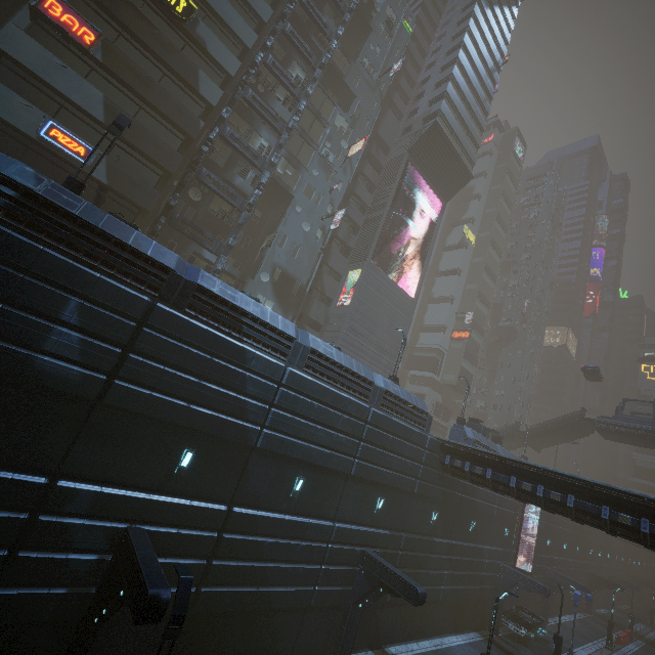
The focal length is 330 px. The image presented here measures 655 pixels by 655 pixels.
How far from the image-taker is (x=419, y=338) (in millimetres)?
60812

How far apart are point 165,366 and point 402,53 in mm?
47875

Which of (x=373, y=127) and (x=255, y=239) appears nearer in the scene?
(x=255, y=239)

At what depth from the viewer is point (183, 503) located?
1180cm

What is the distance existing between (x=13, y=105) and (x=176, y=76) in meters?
9.25

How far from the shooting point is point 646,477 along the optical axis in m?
77.8

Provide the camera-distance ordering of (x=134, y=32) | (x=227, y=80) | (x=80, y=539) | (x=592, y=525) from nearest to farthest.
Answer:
(x=80, y=539), (x=592, y=525), (x=134, y=32), (x=227, y=80)

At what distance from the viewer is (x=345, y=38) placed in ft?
125

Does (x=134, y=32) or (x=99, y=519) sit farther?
(x=134, y=32)

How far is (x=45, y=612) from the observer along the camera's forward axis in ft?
30.8

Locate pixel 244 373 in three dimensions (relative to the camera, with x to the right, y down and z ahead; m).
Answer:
(-3.38, 1.85, 13.29)

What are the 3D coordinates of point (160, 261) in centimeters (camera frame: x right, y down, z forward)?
(-606, -239, 1185)

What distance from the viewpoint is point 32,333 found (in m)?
9.27

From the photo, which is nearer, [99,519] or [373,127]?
[99,519]

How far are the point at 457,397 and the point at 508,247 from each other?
41.1 m

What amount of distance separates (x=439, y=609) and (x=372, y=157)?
43.1 metres

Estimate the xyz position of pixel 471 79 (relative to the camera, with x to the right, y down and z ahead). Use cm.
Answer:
(1832, -3161, 4172)

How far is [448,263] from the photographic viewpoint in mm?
63906

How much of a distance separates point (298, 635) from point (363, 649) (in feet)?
17.6

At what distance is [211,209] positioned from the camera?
88.0 feet

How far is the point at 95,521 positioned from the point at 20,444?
323 centimetres

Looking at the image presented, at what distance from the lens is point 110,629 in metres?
10.5

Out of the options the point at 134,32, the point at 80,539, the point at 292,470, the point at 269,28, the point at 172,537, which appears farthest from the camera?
the point at 269,28
